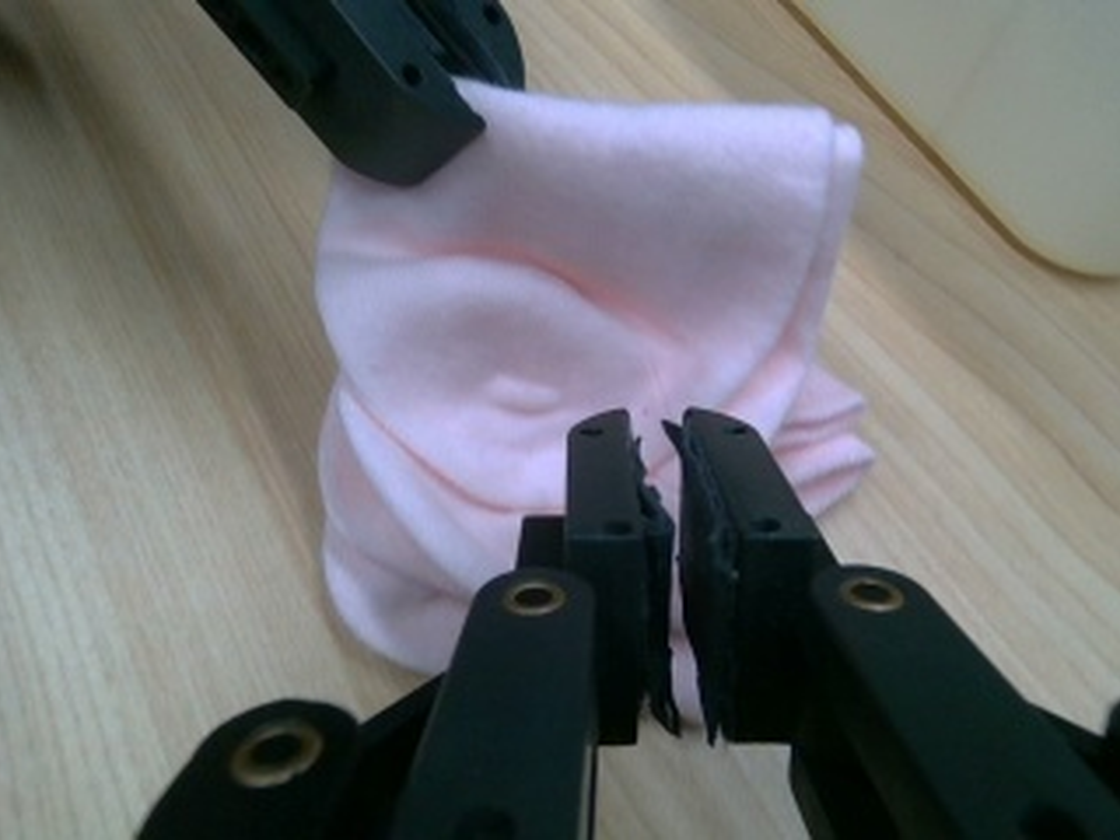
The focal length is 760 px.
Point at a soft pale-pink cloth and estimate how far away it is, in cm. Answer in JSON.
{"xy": [593, 274], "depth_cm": 10.4}
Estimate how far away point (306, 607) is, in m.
0.125
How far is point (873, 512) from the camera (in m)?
0.149
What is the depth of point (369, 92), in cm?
10.0
